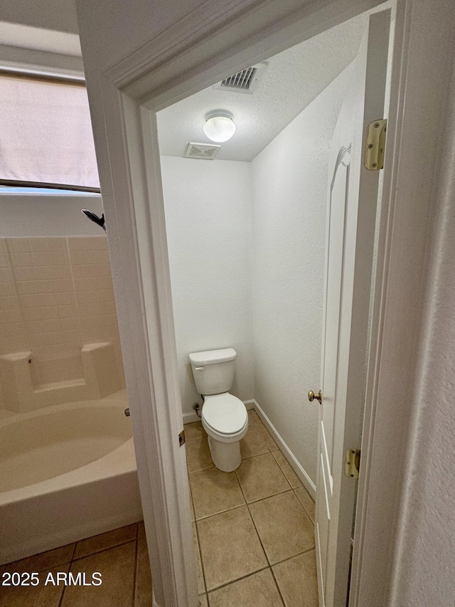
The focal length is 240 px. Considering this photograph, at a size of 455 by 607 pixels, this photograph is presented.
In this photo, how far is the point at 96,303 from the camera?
6.24 ft

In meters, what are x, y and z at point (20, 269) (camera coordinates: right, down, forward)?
(-1.48, -0.24, 1.70)

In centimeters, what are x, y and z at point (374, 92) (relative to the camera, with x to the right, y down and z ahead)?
(30, -43, 48)

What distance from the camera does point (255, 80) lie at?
42.2 inches

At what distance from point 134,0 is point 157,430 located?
1086mm

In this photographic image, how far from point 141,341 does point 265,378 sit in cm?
161

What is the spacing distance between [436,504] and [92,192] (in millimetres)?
2237

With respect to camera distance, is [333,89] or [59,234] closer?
[333,89]

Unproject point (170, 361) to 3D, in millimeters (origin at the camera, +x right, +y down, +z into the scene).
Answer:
(-184, 187, 774)

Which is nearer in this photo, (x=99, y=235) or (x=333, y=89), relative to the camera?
(x=333, y=89)

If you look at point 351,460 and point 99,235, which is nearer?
point 351,460

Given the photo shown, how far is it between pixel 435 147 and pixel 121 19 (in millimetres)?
705

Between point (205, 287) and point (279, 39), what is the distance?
172 centimetres

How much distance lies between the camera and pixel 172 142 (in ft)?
5.35

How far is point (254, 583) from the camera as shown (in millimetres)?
1121

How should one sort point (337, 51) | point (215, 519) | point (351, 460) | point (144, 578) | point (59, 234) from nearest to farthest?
point (351, 460) → point (337, 51) → point (144, 578) → point (215, 519) → point (59, 234)

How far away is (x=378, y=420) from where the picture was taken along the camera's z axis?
0.48 meters

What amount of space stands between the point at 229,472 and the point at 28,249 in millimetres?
2144

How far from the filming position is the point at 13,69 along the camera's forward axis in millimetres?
1274

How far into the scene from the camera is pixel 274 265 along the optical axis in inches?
70.3

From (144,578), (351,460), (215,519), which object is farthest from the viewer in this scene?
(215,519)

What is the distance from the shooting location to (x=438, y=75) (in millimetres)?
353

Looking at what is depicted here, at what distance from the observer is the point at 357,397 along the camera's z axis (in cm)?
61
